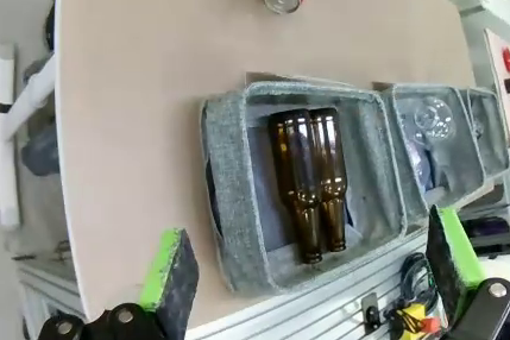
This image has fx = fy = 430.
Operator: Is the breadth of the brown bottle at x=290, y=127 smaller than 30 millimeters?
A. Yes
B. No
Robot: B. No
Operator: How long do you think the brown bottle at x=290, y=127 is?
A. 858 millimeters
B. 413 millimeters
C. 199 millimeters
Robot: C. 199 millimeters
